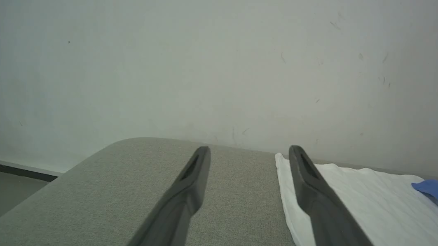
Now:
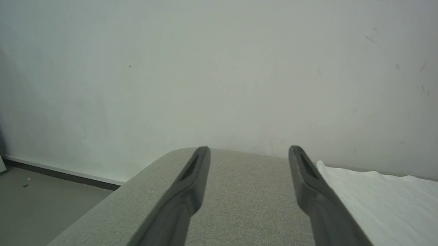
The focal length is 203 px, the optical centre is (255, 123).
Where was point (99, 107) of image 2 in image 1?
[33, 89]
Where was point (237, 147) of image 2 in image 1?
[195, 137]
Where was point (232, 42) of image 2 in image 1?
[188, 20]
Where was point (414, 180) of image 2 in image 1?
[370, 173]
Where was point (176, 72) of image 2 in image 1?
[123, 51]
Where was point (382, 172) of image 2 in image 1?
[340, 164]
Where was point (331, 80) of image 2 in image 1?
[295, 68]
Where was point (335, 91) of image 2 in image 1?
[298, 80]
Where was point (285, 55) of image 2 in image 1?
[247, 38]
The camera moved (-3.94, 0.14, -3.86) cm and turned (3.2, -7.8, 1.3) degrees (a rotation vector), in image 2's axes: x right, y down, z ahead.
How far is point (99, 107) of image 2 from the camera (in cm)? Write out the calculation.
In image 1: (33, 89)
Lens distortion: too large to triangulate
Depth ~ 78.6 cm
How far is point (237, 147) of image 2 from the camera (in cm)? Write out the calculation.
In image 1: (195, 137)
Lens distortion: small
Corrected for the turn = (195, 137) rotated by (-3.2, 7.8, -1.3) degrees = (224, 149)
Parallax in x = 224 - 237 = -13 px
Pixels from centre = 224 - 255 = -31 px
Depth = (focal length * move right - pixels from centre * move ahead) / parallax = (203 * (-3.94) - (-31) * (-3.86)) / (-13) = (-799.82 - 119.66) / (-13) = -919.48 / (-13) = 70.7 cm
